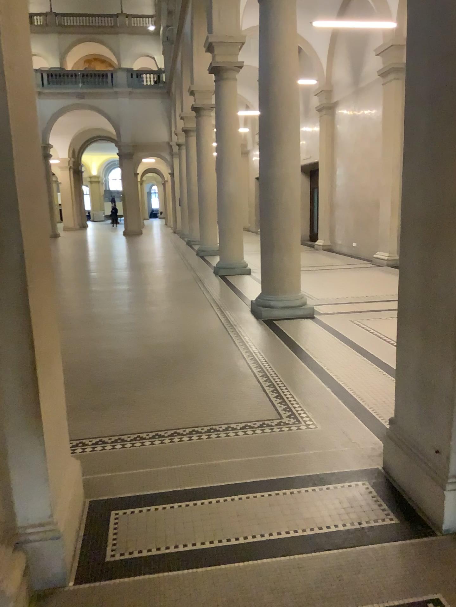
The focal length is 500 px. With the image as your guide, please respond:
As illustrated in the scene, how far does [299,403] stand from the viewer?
12.5ft

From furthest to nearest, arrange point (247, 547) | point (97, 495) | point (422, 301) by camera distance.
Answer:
point (97, 495) > point (422, 301) > point (247, 547)

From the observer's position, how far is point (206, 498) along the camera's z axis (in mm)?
2602

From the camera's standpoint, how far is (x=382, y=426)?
336 centimetres

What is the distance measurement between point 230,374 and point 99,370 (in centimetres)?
121

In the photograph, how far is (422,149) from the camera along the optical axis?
2.33m

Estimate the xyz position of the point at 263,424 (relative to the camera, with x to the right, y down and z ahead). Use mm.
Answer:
(252, 880, 3477)

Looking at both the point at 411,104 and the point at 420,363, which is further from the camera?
the point at 420,363

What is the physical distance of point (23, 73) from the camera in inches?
73.0

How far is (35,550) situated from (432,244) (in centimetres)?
218

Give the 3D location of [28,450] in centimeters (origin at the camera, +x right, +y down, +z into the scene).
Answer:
(-80, 62, 202)

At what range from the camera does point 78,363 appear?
4754mm

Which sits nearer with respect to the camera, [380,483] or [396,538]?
[396,538]

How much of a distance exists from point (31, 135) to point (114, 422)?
7.48ft

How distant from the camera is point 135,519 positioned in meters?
2.44

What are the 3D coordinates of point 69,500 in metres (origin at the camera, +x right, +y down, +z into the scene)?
(-0.69, 0.89, 2.20)

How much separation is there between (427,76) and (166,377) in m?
3.12

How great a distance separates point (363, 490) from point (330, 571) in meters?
0.64

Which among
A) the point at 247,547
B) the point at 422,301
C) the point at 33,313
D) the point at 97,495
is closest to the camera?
the point at 33,313

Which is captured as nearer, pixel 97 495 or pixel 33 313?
pixel 33 313

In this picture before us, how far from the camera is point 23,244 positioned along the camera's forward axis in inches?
74.0

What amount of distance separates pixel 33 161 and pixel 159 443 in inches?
78.8

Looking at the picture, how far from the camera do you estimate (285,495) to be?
2609mm
